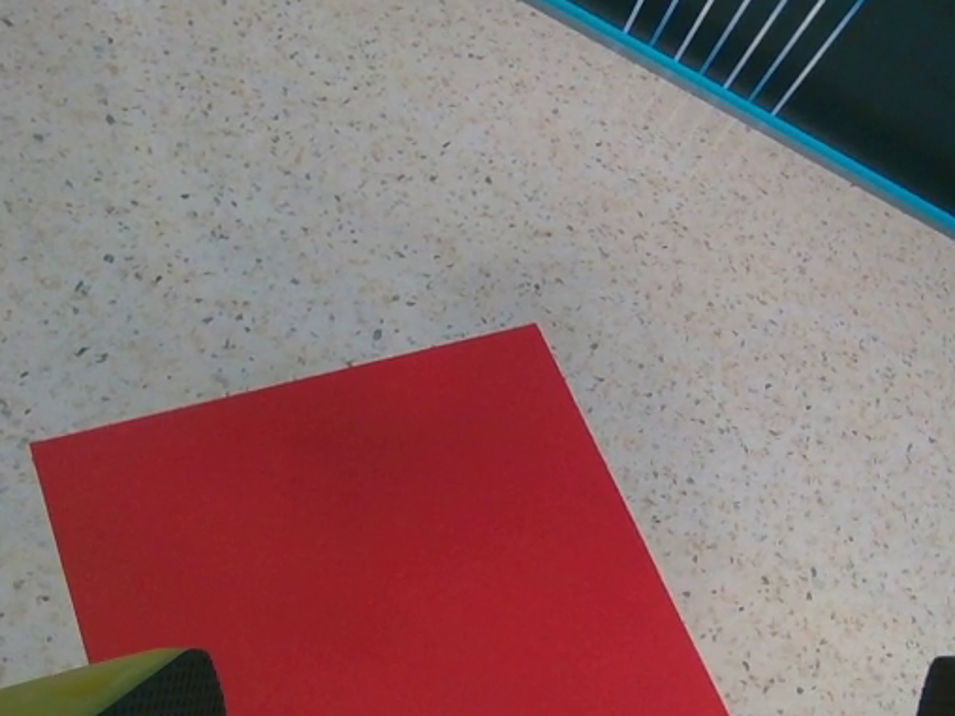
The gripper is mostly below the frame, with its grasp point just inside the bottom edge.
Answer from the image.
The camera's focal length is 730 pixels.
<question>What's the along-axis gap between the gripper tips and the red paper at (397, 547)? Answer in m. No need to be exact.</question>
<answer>0.14 metres</answer>
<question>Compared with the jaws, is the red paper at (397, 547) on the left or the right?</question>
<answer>left</answer>
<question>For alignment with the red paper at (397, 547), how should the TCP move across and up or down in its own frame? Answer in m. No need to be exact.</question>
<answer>left by 0.06 metres and down by 0.09 metres</answer>
